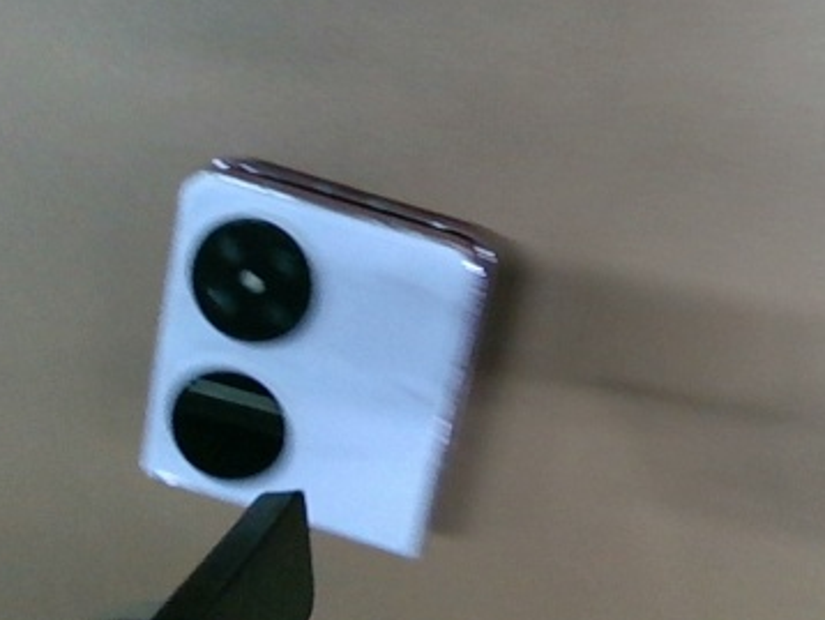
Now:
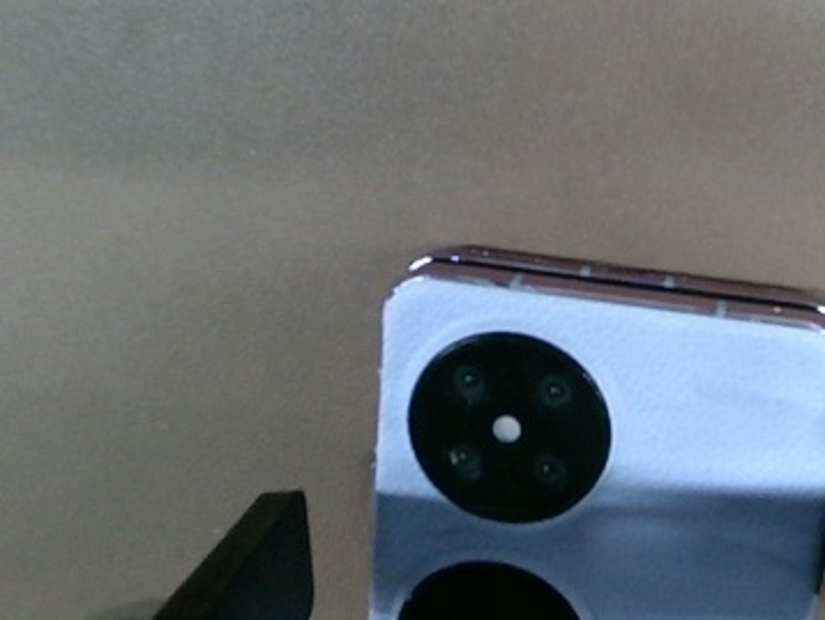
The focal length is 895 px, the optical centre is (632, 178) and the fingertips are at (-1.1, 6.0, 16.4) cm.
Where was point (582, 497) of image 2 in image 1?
[294, 333]
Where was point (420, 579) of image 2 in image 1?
[187, 376]
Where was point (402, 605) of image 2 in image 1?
[173, 391]
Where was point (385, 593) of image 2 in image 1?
[163, 382]
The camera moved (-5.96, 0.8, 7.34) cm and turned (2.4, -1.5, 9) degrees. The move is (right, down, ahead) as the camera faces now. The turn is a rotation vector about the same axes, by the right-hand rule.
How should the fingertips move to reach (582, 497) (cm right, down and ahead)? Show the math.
In image 1: (294, 333)
Lens distortion: small
Corrected for the turn = (294, 333) rotated by (-2.4, 1.5, -9) degrees = (349, 420)
Shift in x = 349 − 582 = -233 px
Pixels from centre = 349 − 632 = -283 px
Depth = (focal length × move right − pixels from centre × move ahead) ÷ shift = (895 × (-5.96) − (-283) × 7.34) ÷ (-233) = (-5334.2 − (-2077.22)) ÷ (-233) = -3256.98 ÷ (-233) = 14.0 cm
Right of the camera = (x − centre x) × depth ÷ focal length = (582 − 632) × 14.0 ÷ 895 = -0.8 cm
Down from the camera = (y − centre y) × depth ÷ focal length = (497 − 178) × 14.0 ÷ 895 = 5.0 cm
From the fingertips = (right, down, depth) − fingertips = (-0.8, 5.0, 14.0) − (-1.1, 6.0, 16.4) = (0.3, -1.0, -2.4) cm
Between the fingers? maybe
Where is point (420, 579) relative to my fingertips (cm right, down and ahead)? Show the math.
In image 1: (187, 376)
Lens distortion: small
Corrected for the turn = (187, 376) rotated by (-2.4, 1.5, -9) degrees = (250, 479)
Shift in x = 250 − 420 = -170 px
Pixels from centre = 250 − 632 = -382 px
Depth = (focal length × move right − pixels from centre × move ahead) ÷ shift = (895 × (-5.96) − (-382) × 7.34) ÷ (-170) = (-5334.2 − (-2803.88)) ÷ (-170) = -2530.32 ÷ (-170) = 14.9 cm
Right of the camera = (x − centre x) × depth ÷ focal length = (420 − 632) × 14.9 ÷ 895 = -3.5 cm
Down from the camera = (y − centre y) × depth ÷ focal length = (579 − 178) × 14.9 ÷ 895 = 6.7 cm
From the fingertips = (right, down, depth) − fingertips = (-3.5, 6.7, 14.9) − (-1.1, 6.0, 16.4) = (-2.4, 0.7, -1.5) cm
Between the fingers? maybe
